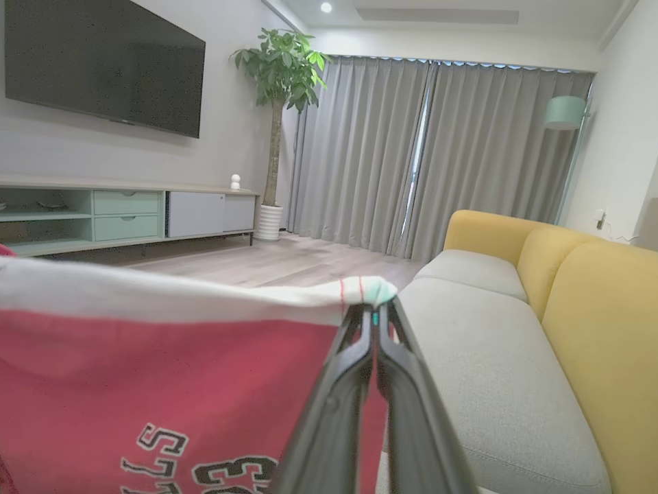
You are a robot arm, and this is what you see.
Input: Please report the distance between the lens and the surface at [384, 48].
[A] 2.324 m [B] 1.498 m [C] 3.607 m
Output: [C]
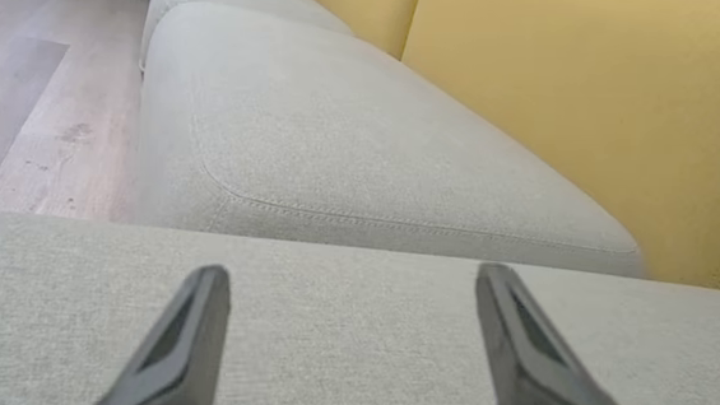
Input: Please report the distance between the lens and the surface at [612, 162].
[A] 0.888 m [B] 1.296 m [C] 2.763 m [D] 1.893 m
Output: [A]
